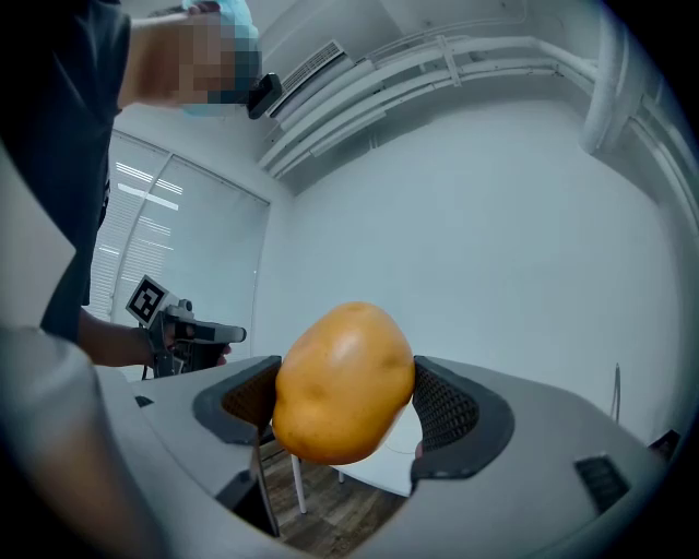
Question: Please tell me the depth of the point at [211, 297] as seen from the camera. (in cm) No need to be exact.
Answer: 112 centimetres

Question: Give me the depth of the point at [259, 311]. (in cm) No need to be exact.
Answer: 143 centimetres

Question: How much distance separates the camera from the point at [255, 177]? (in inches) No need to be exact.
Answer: 61 inches

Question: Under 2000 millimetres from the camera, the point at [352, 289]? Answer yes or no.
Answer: yes

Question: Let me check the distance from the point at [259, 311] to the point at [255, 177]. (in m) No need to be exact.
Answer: 1.48 metres

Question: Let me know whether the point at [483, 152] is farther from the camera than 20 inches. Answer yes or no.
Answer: yes

